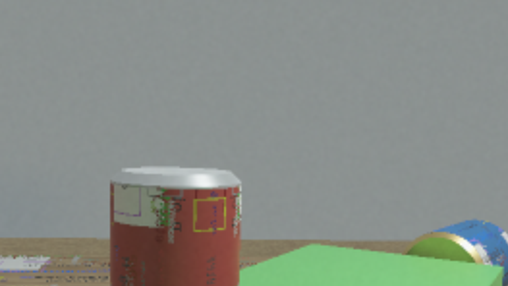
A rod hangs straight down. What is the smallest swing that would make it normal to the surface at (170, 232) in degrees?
90°.
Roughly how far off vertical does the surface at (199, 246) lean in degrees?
0°.
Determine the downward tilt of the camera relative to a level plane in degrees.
1°.
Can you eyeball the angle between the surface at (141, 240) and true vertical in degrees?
0°.
